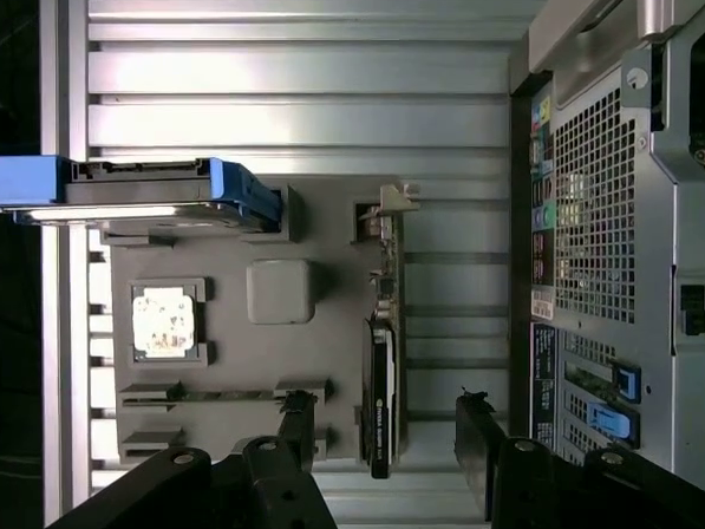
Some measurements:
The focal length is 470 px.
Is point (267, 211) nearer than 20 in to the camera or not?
Yep.
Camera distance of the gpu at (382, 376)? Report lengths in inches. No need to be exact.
11 in.
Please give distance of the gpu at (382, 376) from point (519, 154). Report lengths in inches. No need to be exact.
7 in.
